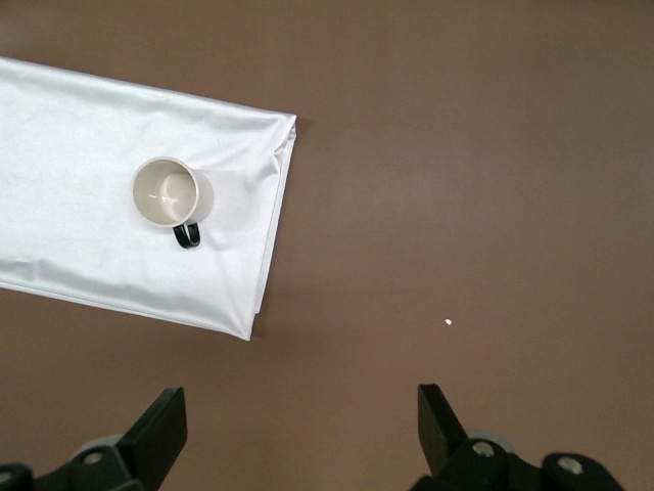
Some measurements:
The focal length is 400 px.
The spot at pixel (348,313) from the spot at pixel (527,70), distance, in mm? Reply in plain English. Just about 464 millimetres.
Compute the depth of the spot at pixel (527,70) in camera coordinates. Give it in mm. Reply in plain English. It's about 601 millimetres away.
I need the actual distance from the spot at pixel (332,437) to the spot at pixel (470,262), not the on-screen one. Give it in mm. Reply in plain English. Straight line: 349 millimetres.
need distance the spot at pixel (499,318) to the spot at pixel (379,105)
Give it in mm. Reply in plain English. It's about 378 millimetres.
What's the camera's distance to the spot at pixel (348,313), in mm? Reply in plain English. 616 millimetres from the camera.
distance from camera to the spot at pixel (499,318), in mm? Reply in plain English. 613 millimetres.
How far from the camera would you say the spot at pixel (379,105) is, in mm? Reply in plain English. About 606 millimetres from the camera.
